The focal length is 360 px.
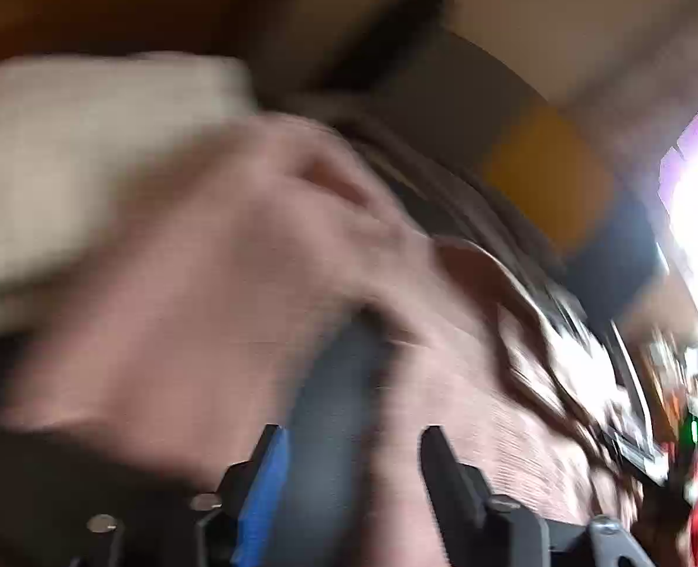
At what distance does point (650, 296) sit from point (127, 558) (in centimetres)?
173.9

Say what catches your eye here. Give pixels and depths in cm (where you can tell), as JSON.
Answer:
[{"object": "cream cloth", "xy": [39, 175]}, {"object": "black seat", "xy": [332, 398], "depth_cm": 18.9}, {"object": "sweater", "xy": [221, 292]}]

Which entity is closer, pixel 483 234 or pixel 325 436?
pixel 325 436

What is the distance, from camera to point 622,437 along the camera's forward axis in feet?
1.075

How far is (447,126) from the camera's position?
2.991 feet

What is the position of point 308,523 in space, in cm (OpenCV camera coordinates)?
(-1.9, 10.6, 13.6)

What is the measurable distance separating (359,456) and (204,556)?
0.132 m

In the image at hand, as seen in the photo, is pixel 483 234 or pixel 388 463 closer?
pixel 388 463

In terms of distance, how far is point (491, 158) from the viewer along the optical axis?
91.7 cm

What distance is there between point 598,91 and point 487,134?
488 millimetres

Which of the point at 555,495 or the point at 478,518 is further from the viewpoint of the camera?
the point at 555,495

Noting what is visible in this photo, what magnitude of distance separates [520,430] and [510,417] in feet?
0.047

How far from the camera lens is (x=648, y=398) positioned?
1.041 m

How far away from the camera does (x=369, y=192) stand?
0.291 meters

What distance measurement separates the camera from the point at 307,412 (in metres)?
0.176

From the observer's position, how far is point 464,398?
0.235 meters

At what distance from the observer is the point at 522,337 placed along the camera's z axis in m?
0.330

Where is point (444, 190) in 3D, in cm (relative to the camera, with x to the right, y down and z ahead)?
(21.5, -21.8, 79.5)
